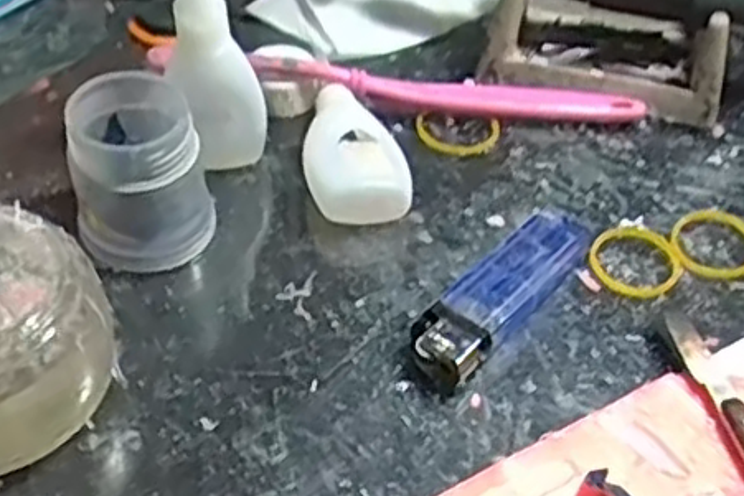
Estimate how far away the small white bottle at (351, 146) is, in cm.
35.1
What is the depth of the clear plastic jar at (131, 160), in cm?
31.3
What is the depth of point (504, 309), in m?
0.31
